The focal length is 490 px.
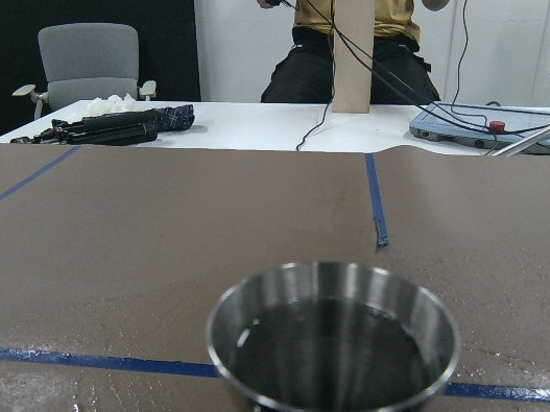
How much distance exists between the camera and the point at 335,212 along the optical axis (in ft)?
1.583

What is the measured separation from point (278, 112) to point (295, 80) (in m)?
0.224

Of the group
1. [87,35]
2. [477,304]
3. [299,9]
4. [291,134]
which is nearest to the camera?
[477,304]

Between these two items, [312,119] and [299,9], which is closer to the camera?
[312,119]

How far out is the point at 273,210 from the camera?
48.8 cm

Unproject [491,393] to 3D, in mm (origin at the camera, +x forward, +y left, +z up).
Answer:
(271, -121, -105)

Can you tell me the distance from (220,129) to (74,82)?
1.440 metres

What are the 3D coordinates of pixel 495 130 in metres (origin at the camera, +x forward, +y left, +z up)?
(0.927, -0.424, 0.145)

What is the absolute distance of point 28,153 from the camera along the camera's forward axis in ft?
2.159

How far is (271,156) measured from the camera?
632 millimetres

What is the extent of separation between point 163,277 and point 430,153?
39.2cm

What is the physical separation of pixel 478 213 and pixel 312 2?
1268mm

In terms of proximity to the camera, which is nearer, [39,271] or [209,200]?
[39,271]

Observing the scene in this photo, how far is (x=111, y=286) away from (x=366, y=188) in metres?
0.289

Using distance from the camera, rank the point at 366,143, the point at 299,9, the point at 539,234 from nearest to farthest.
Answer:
1. the point at 539,234
2. the point at 366,143
3. the point at 299,9

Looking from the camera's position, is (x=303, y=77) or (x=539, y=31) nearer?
(x=303, y=77)

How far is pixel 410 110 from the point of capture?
1229mm

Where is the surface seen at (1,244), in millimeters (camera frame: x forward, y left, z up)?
(435, 244, -34)

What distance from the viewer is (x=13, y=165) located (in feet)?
2.036

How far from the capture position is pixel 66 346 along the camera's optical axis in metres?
0.314

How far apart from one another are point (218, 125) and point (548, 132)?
0.685 meters

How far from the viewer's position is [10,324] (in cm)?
33.5

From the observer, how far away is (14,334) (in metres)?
0.326
